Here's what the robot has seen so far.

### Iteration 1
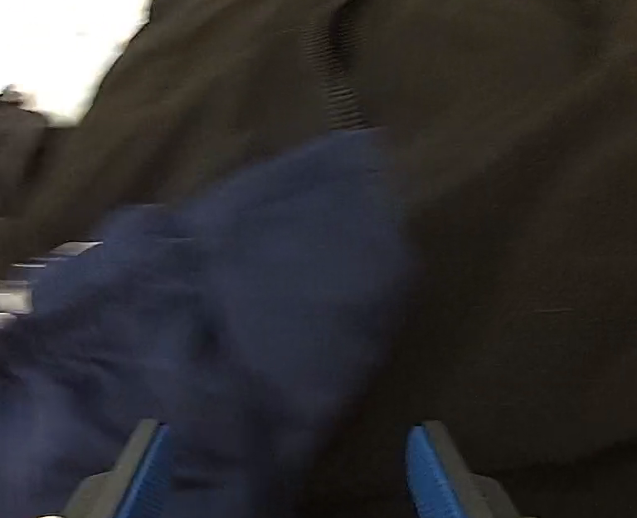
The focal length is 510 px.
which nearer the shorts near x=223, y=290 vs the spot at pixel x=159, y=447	spot at pixel x=159, y=447

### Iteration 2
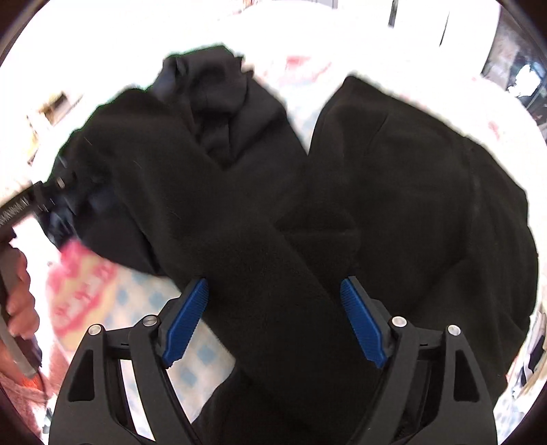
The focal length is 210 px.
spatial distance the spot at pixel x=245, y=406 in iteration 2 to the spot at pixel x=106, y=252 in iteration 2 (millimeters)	169
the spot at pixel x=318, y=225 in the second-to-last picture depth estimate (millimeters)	178

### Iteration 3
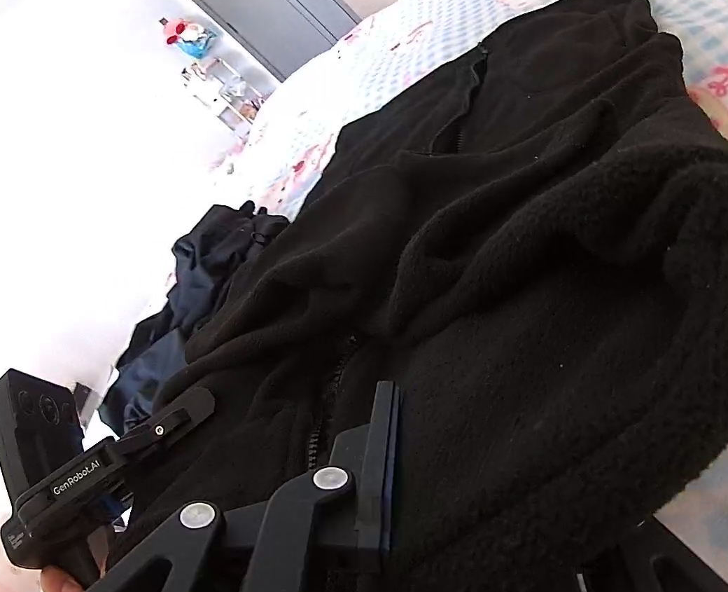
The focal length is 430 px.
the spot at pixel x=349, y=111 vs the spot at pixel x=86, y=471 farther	spot at pixel x=349, y=111
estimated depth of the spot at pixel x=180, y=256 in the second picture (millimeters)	115
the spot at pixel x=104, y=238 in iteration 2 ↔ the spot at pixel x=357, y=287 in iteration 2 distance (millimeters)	199
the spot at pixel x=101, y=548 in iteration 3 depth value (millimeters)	184
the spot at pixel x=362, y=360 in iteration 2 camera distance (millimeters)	101
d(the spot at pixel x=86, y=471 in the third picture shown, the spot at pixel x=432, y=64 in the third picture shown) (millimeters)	722
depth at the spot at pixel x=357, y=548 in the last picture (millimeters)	68
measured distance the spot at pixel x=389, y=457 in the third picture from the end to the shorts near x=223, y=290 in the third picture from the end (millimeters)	79
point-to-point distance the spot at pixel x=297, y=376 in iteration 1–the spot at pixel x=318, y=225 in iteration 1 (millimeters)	52
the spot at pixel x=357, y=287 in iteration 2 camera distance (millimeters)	95
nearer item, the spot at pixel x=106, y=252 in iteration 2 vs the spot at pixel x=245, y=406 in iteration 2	spot at pixel x=245, y=406 in iteration 2
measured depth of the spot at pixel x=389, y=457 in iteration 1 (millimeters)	159
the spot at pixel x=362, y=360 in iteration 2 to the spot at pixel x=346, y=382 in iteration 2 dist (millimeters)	17
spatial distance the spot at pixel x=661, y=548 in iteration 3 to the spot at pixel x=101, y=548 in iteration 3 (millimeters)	263
